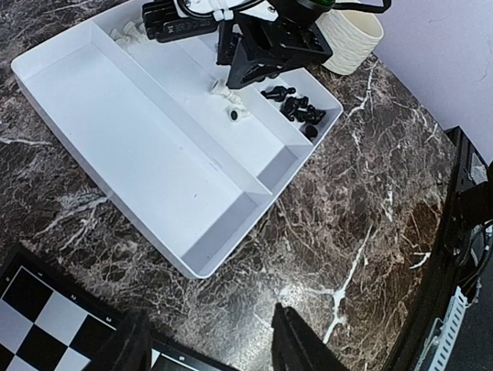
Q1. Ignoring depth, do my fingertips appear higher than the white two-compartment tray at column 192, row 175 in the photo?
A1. no

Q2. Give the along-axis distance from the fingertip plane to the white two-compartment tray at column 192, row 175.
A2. 20.2cm

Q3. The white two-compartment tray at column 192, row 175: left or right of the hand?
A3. left

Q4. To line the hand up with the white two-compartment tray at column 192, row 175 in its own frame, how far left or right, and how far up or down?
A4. left: 1.5cm / down: 5.0cm

